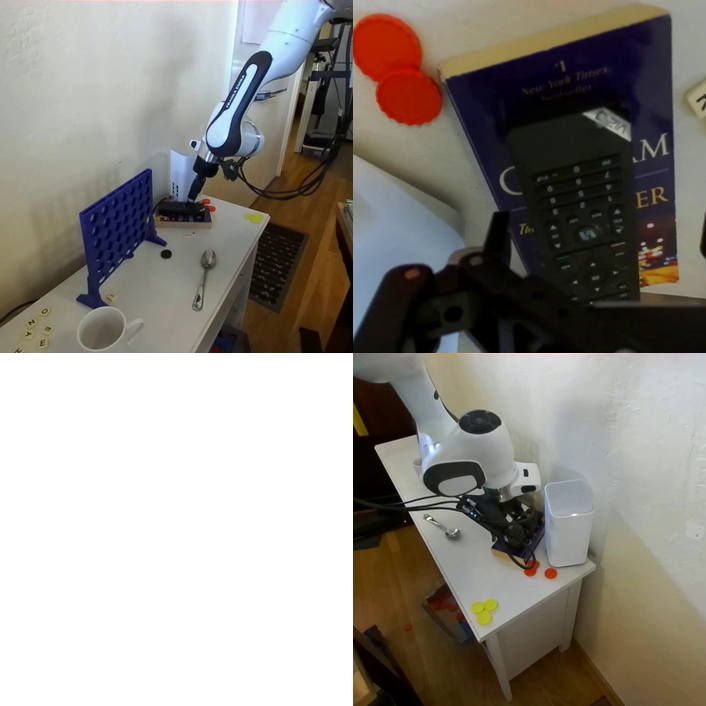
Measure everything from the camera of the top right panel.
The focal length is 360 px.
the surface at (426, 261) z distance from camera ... 18.3 centimeters
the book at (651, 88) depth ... 17.4 centimeters
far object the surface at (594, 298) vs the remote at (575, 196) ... the surface at (594, 298)
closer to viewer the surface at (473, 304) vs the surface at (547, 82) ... the surface at (473, 304)
